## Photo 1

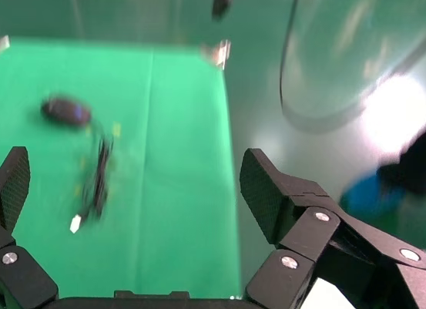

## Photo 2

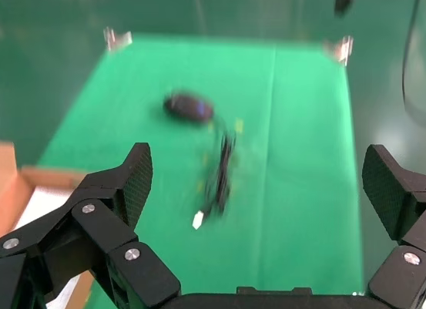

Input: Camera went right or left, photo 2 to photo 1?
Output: right
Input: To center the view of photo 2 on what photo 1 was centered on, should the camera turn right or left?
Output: right
